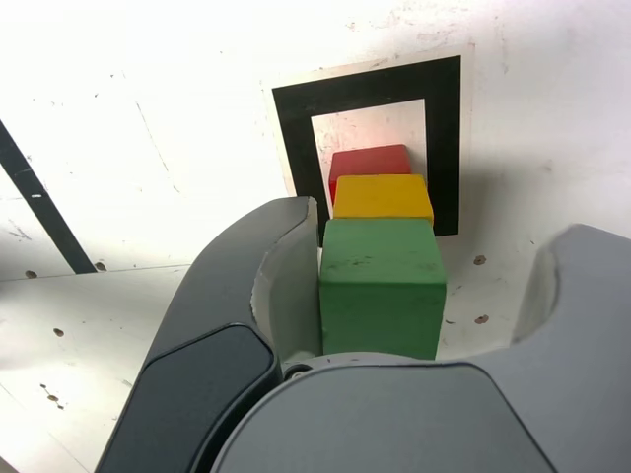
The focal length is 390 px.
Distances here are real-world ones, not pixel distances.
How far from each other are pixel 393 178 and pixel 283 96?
0.258ft

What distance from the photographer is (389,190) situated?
0.549 ft

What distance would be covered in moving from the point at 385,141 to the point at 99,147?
0.17 m

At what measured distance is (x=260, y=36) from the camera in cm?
19.4

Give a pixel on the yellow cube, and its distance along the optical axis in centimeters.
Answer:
[383,194], 16.4 centimeters

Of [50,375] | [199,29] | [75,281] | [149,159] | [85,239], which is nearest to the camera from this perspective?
[199,29]

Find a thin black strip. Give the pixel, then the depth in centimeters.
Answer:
(35,196), 26.3 centimeters

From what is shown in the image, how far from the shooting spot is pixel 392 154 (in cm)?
20.9

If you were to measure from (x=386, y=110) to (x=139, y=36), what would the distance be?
0.14 metres

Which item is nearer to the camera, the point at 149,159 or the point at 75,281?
the point at 149,159

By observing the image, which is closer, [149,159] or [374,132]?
[374,132]

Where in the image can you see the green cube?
(381,282)

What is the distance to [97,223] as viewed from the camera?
270mm

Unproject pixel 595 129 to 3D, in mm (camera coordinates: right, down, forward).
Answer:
(151, -57, 203)

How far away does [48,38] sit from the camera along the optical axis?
20.5 cm

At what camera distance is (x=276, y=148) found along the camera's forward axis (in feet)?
0.74

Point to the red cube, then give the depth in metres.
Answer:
(367, 159), 0.209 metres

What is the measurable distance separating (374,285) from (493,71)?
0.14 metres

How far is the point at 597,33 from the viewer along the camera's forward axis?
0.18m

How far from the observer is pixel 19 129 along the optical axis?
236 mm

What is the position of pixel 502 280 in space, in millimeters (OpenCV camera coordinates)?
(130, 30, 262)
